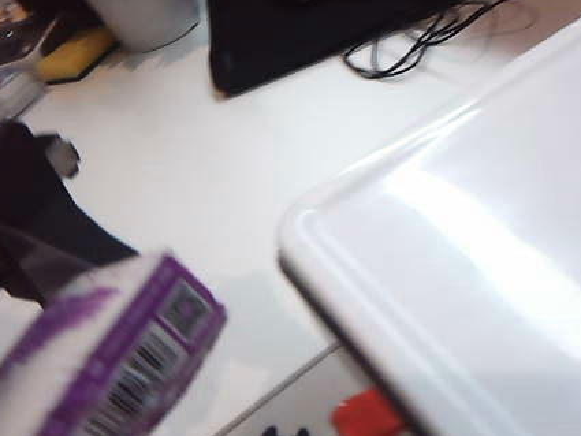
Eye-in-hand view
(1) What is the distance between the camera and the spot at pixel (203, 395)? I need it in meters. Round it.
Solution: 0.37 m
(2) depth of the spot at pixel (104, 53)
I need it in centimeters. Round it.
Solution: 93 cm
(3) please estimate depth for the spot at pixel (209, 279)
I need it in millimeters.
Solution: 453 mm
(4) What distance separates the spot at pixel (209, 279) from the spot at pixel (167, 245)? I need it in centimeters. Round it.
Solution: 7 cm
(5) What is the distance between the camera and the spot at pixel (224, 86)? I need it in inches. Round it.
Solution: 26 in
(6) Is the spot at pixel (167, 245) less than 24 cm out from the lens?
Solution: no
